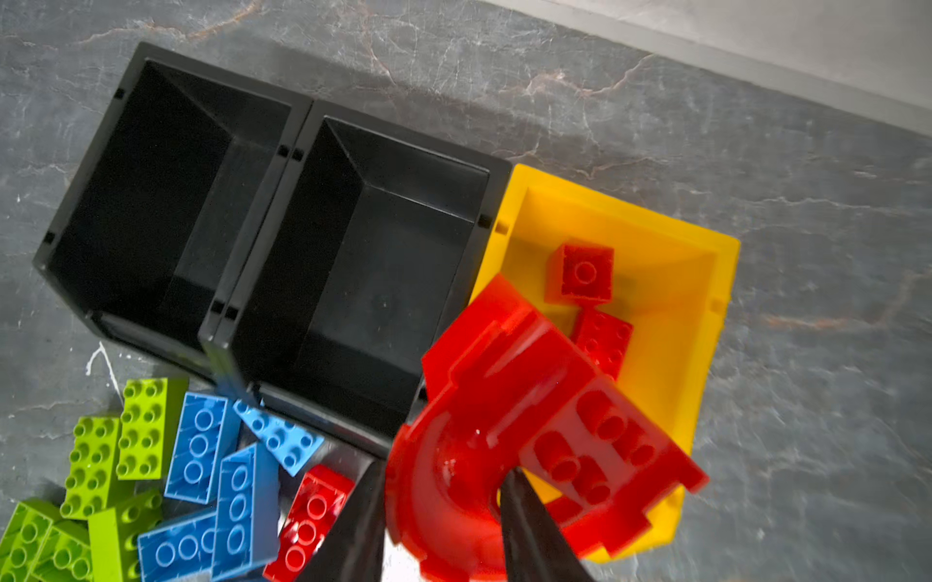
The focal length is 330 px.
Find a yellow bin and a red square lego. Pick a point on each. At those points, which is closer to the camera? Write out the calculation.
Yellow bin: at (674, 259), depth ≈ 18.0 cm
Red square lego: at (580, 267), depth ≈ 20.2 cm
Comparison: 18.0 < 20.2
Closer: yellow bin
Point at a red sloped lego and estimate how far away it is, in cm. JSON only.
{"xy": [325, 490], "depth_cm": 22.0}
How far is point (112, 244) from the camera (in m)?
0.21
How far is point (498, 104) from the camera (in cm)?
26.6
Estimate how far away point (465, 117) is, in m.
0.27
